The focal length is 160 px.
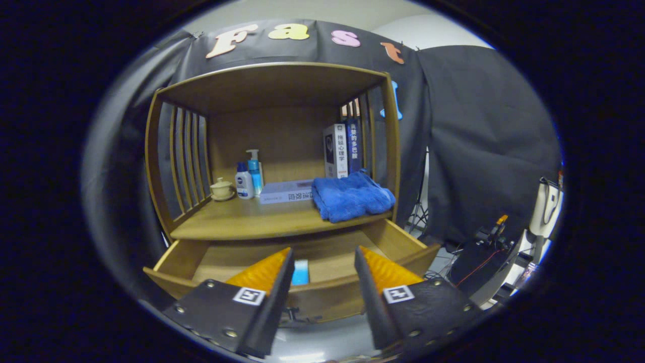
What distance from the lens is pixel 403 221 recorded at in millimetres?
1114

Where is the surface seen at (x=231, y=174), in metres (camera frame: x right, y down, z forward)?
(-0.363, -0.060, 0.549)

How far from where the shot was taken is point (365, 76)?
11.67 inches

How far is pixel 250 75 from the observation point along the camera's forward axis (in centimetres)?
24.2

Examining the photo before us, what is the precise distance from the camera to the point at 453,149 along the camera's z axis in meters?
0.778

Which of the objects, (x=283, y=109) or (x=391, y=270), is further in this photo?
(x=283, y=109)

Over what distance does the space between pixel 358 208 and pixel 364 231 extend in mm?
169

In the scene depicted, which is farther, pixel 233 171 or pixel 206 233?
pixel 233 171

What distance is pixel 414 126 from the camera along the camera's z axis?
2.696ft

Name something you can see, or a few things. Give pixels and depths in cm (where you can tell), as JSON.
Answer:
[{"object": "small lidded cup", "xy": [221, 188], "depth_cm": 46.7}, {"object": "blue pump bottle", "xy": [254, 170], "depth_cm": 50.6}, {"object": "worktop", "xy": [242, 221], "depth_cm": 33.4}, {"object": "flat book", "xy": [286, 192], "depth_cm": 46.2}, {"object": "folded blue towel", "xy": [351, 195], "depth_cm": 33.0}, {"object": "wooden cabinet", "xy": [150, 151]}]

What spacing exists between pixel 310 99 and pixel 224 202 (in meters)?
0.481

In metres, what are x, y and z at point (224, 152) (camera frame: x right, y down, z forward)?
(-0.385, -0.153, 0.521)

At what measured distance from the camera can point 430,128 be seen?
3.004ft

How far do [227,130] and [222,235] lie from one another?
18.04 inches

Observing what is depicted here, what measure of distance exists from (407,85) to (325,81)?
33.67 inches

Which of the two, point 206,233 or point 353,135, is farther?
point 353,135

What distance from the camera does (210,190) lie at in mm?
501

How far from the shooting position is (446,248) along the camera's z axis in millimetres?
877
